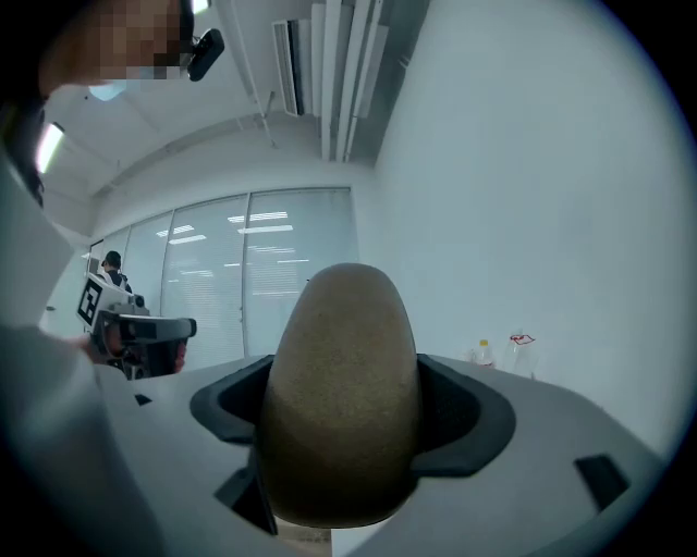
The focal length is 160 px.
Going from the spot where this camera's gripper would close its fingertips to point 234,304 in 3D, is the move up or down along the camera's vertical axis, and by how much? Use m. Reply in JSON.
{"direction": "down", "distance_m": 0.214}

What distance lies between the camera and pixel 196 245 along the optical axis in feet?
4.657

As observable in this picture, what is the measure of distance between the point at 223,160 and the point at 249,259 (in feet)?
5.076

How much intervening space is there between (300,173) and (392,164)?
1036 millimetres

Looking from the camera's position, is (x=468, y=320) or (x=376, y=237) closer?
(x=468, y=320)

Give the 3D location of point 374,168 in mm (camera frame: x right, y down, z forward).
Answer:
(312, -1298, 1755)

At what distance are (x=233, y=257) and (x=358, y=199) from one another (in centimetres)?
141.6

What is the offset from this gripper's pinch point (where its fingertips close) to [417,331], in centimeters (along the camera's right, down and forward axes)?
(45.6, 30.4, 88.1)

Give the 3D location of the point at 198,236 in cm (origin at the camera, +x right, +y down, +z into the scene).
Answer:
(-166.3, -44.1, 143.6)

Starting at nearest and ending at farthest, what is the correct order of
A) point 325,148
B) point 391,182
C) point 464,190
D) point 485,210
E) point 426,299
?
point 485,210, point 464,190, point 426,299, point 391,182, point 325,148

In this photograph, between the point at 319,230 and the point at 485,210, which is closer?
the point at 485,210

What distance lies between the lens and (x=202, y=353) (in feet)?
4.153

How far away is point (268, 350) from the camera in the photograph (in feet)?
4.398

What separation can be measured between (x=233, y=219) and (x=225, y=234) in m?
0.184

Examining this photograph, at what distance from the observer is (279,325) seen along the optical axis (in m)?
1.388

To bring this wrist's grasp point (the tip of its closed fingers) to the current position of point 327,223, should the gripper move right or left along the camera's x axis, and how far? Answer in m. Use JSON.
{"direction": "left", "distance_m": 0.200}

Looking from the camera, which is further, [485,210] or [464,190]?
[464,190]

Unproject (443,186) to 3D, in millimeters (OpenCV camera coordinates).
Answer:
(469, -440, 682)

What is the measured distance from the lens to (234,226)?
4.894ft

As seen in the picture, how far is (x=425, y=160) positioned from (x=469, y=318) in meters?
0.875

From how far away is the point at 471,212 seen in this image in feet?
1.790

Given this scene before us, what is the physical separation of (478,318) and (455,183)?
1.914ft

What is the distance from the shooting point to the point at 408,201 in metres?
1.045

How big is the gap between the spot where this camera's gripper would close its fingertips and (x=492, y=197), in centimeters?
69.0

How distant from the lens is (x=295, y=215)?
5.159ft

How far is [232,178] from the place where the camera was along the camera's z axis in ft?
5.153

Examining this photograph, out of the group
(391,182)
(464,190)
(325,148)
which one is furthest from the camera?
(325,148)
